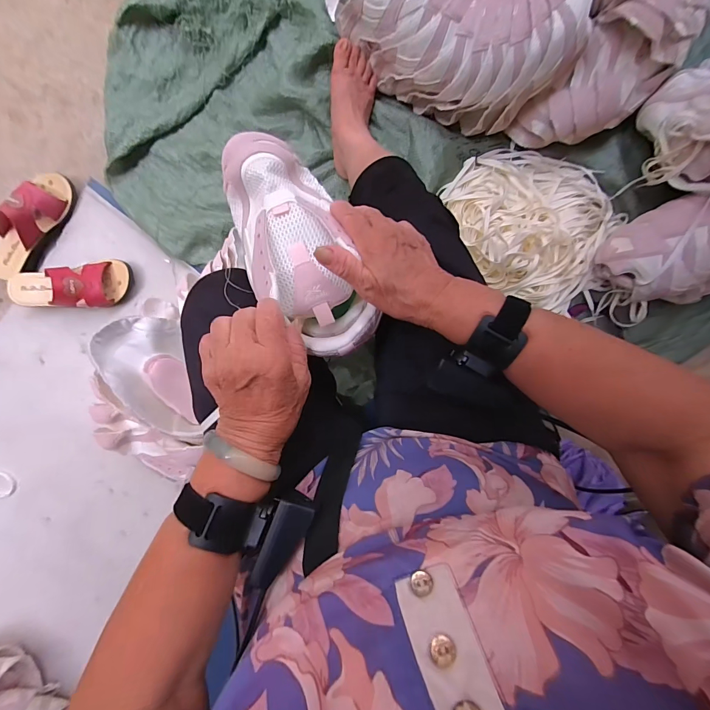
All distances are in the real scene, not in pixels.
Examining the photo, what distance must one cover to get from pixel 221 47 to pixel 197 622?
33.86 inches

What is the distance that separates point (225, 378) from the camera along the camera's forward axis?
0.863 feet

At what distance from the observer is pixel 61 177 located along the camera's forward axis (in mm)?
685

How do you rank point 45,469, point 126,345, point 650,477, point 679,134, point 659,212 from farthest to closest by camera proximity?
point 45,469 > point 659,212 > point 679,134 > point 126,345 > point 650,477

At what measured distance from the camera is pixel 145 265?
714 millimetres

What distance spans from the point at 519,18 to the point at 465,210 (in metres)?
0.26

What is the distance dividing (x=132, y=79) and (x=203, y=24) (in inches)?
6.44

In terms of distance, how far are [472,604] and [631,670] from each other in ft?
0.22

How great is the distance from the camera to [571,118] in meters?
0.55

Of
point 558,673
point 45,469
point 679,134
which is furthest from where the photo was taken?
point 45,469

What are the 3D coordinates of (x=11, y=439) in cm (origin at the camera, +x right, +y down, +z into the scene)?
(-72.5, 17.9, 74.7)

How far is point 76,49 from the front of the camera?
0.67 meters

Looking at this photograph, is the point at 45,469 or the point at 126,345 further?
the point at 45,469

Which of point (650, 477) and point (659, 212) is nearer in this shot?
point (650, 477)

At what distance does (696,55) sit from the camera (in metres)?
0.64

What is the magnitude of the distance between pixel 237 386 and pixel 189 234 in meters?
0.52

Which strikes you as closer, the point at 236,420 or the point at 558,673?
the point at 558,673

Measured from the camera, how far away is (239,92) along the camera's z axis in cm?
67.3

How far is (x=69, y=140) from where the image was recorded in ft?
2.27

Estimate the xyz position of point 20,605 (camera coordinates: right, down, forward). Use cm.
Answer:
(-75.0, 56.2, 79.4)

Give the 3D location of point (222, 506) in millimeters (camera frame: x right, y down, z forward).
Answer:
(-95, 109, 254)

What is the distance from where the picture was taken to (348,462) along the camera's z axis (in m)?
0.34

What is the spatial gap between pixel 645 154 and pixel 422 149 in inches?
16.07
